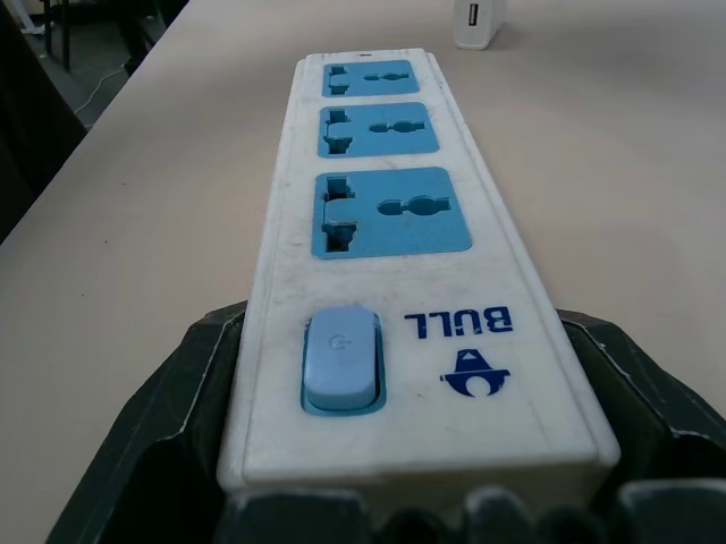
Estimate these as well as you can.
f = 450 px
If the image is rotated 180 degrees, which side of the charger does the pale blue switch end up on: right or left?
right

Taking x to grow rightward, would the offset dx = x_centre - x_object for the charger be positive or negative?
negative

